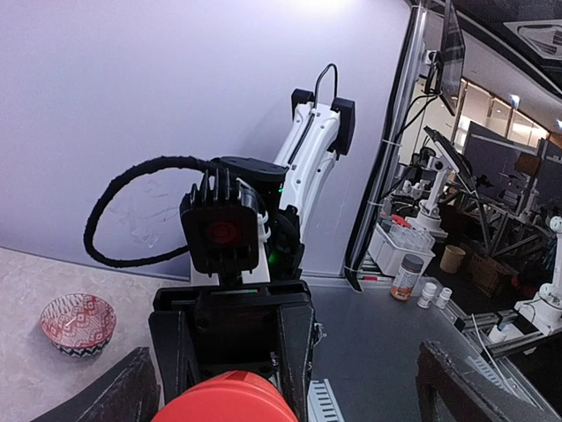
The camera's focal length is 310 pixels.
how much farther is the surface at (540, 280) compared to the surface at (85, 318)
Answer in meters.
1.40 m
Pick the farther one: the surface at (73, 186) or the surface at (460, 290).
the surface at (460, 290)
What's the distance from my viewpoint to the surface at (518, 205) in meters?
2.73 m
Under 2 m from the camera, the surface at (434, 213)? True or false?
true
